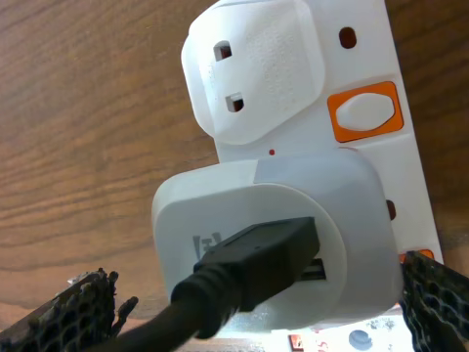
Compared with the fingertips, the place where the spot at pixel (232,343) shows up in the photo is lower.
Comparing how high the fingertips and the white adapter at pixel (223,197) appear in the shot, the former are lower.
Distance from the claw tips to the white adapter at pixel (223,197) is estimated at 31 millimeters.
